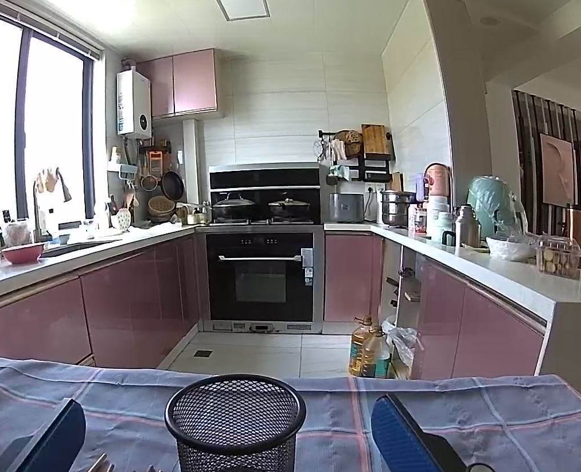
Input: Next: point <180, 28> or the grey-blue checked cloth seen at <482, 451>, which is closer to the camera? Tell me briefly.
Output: I'd say the grey-blue checked cloth seen at <482, 451>.
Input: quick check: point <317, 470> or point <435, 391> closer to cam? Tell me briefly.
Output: The closer one is point <317, 470>.
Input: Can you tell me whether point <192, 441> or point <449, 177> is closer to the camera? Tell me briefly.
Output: Going with point <192, 441>.
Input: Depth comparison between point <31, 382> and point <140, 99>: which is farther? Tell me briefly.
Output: My answer is point <140, 99>.
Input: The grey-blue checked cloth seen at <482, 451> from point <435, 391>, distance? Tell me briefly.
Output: Close to 0.113 m.
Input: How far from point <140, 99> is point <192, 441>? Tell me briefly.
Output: Around 2.850 m, point to point.
